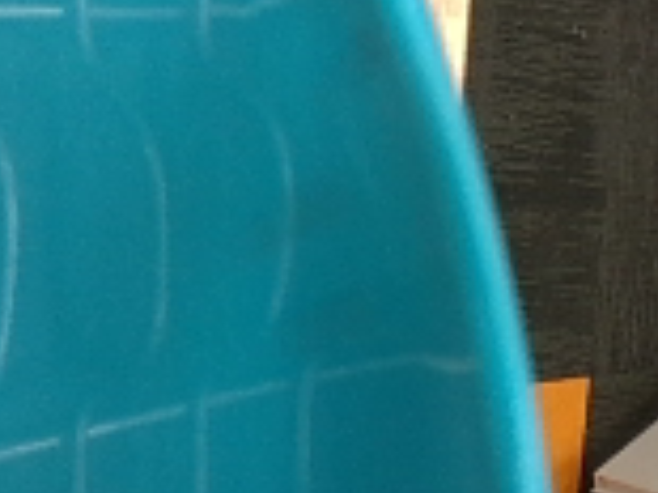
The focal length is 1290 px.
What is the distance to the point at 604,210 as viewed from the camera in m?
1.640

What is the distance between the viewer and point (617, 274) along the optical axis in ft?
5.497

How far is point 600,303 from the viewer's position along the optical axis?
1660 mm

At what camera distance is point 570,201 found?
5.225 feet

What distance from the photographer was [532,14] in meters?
1.500

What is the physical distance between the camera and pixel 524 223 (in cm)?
154.2

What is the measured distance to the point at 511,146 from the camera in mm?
1508

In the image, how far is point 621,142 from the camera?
1643 mm

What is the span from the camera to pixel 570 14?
1543 millimetres
